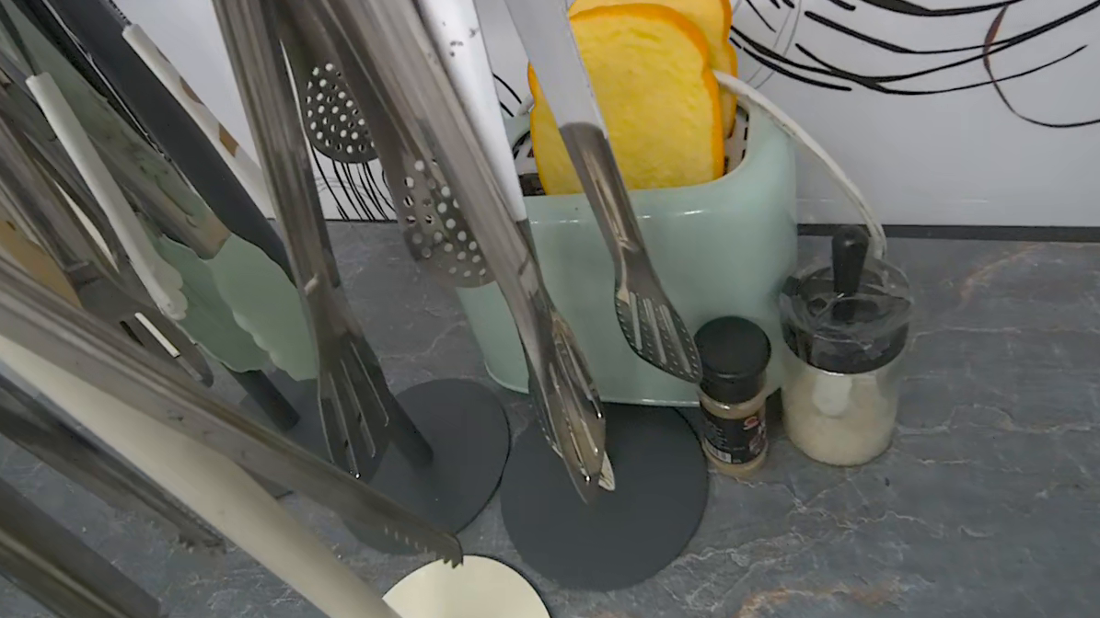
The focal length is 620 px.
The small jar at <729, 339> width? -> 36 millimeters
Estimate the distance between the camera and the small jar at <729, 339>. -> 333 millimeters
